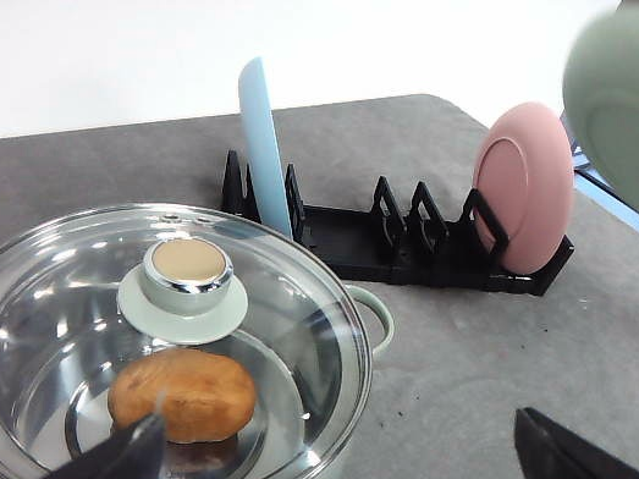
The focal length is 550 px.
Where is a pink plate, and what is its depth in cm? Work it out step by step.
Pixel: (523, 171)
Endpoints: (522, 104), (522, 273)
Span in pixels = 273 − 104 = 169 px
Real span ≈ 19.0 cm
Distance from the camera = focal length × real span / span in pixels = 550 × 19.0 / 169 = 61.8 cm
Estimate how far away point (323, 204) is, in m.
0.736
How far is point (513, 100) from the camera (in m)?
1.394
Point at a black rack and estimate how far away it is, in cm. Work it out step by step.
Pixel: (376, 244)
Endpoints: (420, 284), (431, 197)
Span in pixels = √((431 − 420)² + (284 − 197)²) = 88 px
Real span ≈ 10.7 cm
Distance from the camera = focal length × real span / span in pixels = 550 × 10.7 / 88 = 66.9 cm
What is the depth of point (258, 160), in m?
0.487
